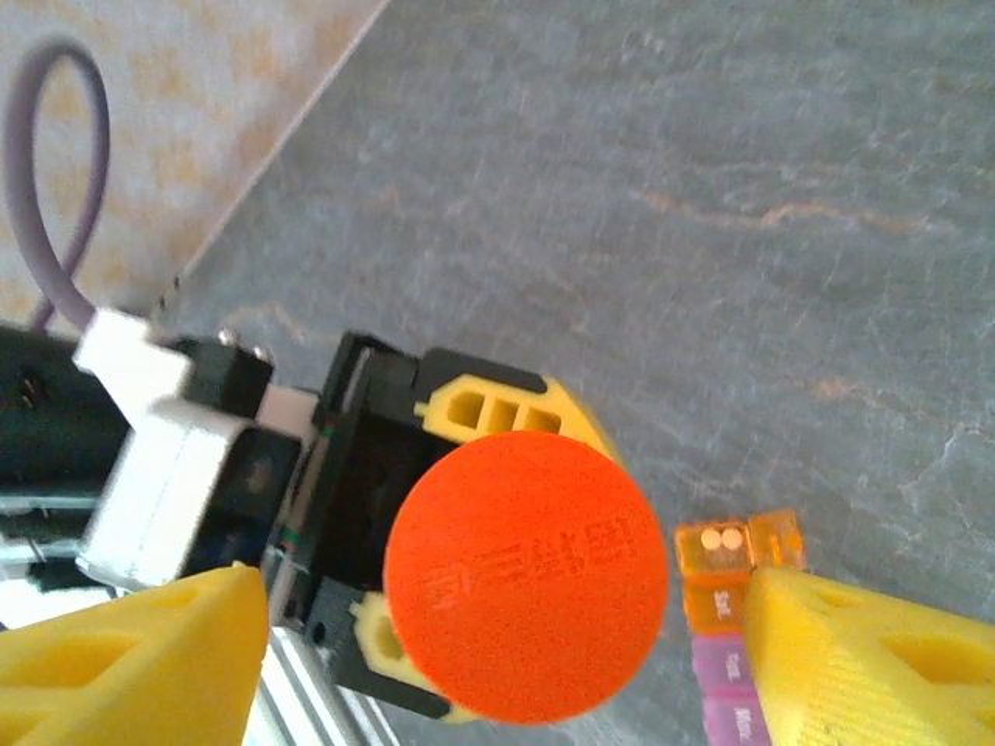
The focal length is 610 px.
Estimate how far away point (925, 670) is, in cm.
7.2
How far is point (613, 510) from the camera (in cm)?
10.5
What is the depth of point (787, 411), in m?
0.346
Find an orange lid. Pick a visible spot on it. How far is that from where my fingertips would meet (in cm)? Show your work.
Where the fingertips would meet: at (506, 596), depth ≈ 9.3 cm
Orange lid: at (526, 560), depth ≈ 10.3 cm
Ahead = object depth - fingertip depth = 10.3 - 9.3 = 1.0 cm
Right of the fingertips ≈ 0.3 cm
Down from the fingertips ≈ -0.3 cm
Straight-line distance = √(ahead² + right² + down²) = √(1.0² + 0.3² + (-0.3)²) = 1.1 cm
